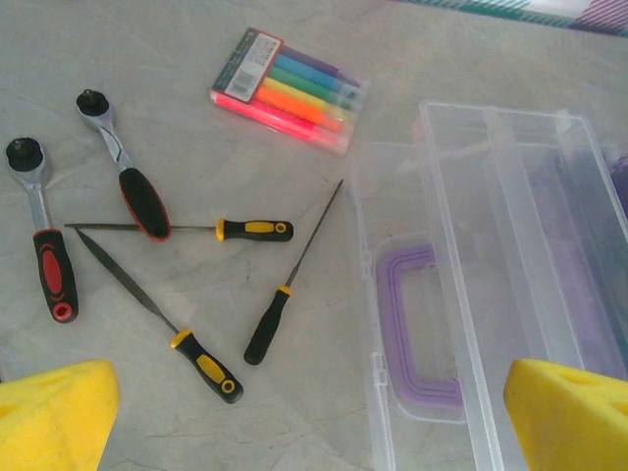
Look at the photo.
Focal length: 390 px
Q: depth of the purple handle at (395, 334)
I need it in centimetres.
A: Approximately 31.0 cm.
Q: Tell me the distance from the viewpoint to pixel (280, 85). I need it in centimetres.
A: Roughly 36.0 cm from the viewpoint.
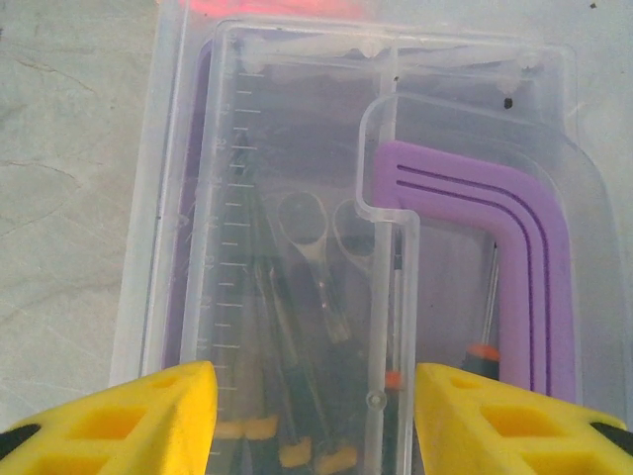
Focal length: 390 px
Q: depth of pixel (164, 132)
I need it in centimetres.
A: Approximately 21.9 cm.
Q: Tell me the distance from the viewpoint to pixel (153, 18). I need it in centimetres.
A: Roughly 23.0 cm from the viewpoint.
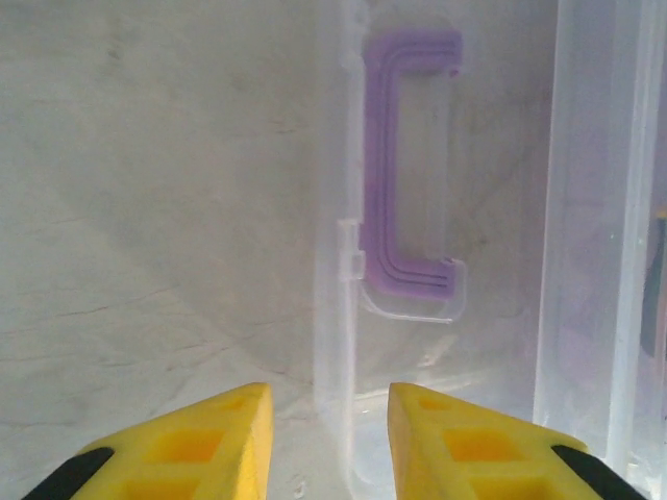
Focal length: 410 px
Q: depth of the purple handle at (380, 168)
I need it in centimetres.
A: Approximately 19.7 cm.
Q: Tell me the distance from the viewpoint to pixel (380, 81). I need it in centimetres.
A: Roughly 19.2 cm from the viewpoint.
